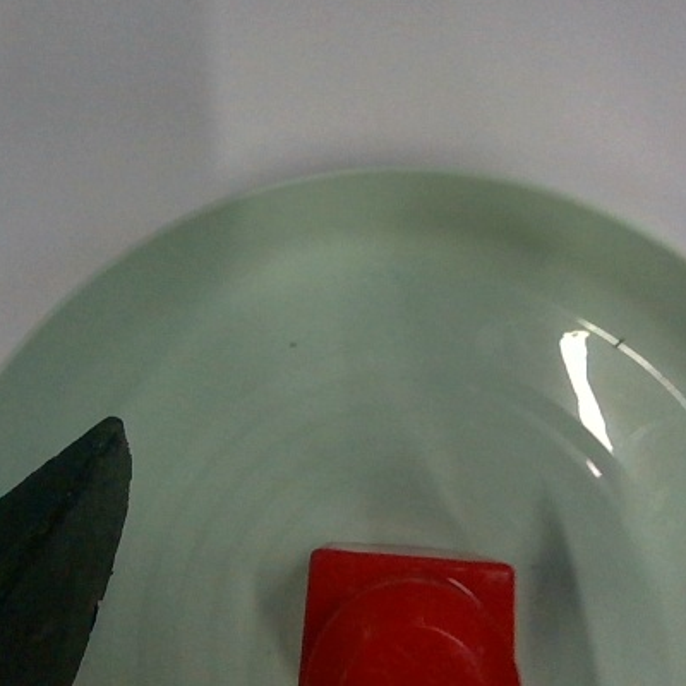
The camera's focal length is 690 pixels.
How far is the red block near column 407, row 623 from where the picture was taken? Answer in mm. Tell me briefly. Somewhere near 97 mm.
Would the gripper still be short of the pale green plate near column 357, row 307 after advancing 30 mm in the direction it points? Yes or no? yes
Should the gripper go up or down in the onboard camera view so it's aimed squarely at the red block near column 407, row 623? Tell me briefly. Head down to aim at the red block near column 407, row 623.
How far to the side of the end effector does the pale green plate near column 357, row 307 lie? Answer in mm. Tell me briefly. Roughly 9 mm left for the pale green plate near column 357, row 307.
